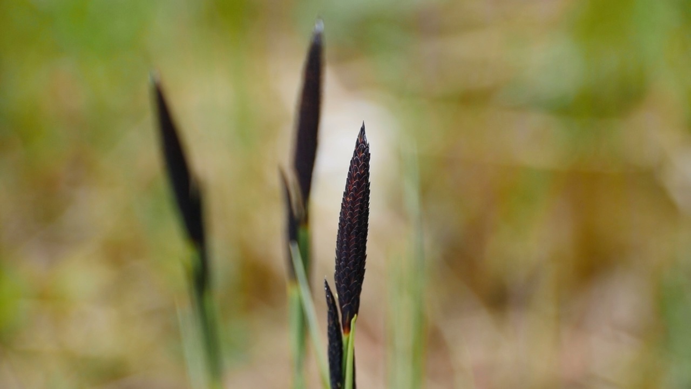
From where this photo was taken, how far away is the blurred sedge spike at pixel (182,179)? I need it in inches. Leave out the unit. 4.7
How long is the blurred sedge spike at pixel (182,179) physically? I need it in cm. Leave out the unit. 2.7
